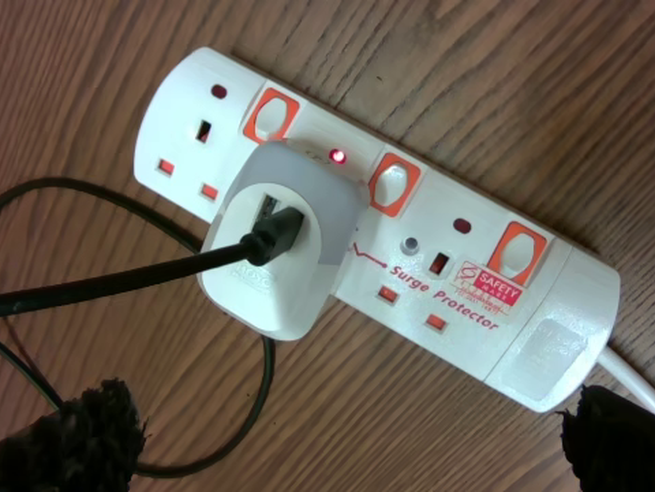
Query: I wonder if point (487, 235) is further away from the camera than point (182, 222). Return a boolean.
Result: False
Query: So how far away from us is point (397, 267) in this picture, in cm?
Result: Somewhere near 17.4 centimeters.
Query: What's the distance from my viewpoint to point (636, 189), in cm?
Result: Its depth is about 16.4 centimeters.
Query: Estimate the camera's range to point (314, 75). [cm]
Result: About 19.1 centimeters.
